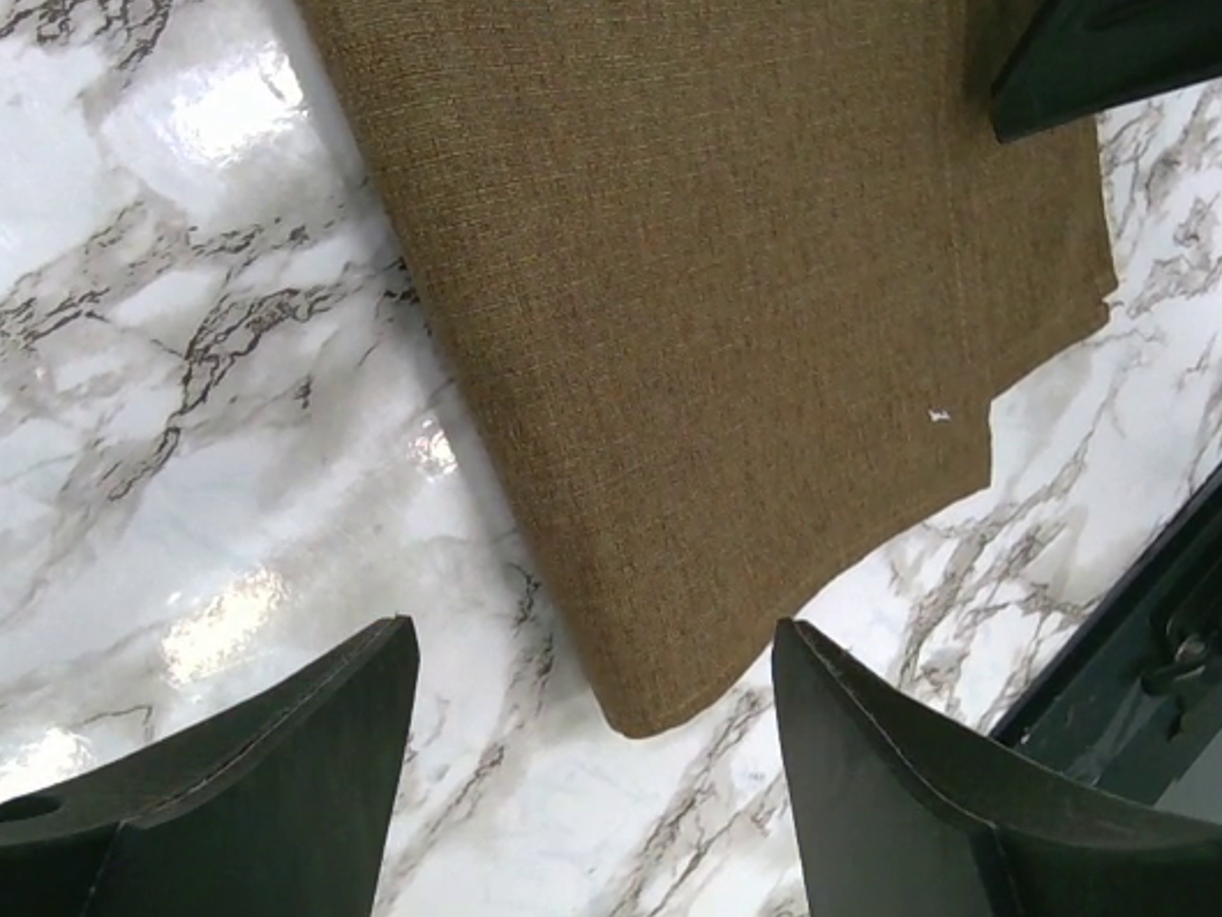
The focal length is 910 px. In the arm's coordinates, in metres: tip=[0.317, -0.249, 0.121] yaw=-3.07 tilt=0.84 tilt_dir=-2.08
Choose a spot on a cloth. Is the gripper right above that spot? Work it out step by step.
Cloth: pixel (740, 266)
Where the gripper would land: (401, 530)
Offset right in the image ≈ 0.099 m
Offset up in the image ≈ 0.069 m
Image right, in the arm's axes = (cos(yaw), sin(yaw)) = (cos(-3.07), sin(-3.07)) = (-0.997, -0.072)
Image up, in the arm's axes = (-sin(yaw), cos(yaw)) = (0.072, -0.997)
Move = offset right · image right + offset up · image up = 0.099 · (-0.997, -0.072) + 0.069 · (0.072, -0.997) = (-0.094, -0.076) m
New position = tip + move = (0.317, -0.249) + (-0.094, -0.076) = (0.223, -0.325) m
Distance to move = √((-0.094)² + (-0.076)²) = 0.121 m
Lined up (within 0.02 m)? 0.121 ≥ 0.02, so no
